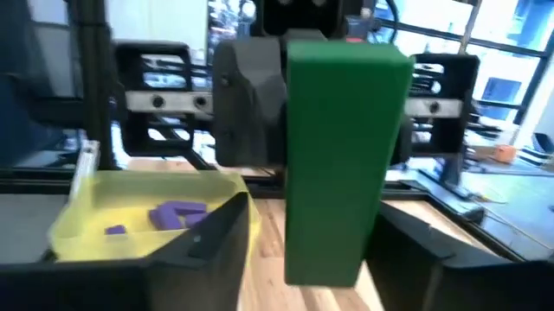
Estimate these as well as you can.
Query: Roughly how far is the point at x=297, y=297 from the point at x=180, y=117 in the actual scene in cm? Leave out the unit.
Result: 30.9
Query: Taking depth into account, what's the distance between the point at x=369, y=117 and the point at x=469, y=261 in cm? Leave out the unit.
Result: 3.7
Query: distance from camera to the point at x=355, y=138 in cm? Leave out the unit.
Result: 6.7
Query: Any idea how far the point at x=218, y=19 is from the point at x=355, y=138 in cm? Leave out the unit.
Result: 309.6
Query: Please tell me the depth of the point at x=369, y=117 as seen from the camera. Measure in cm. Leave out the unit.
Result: 6.4
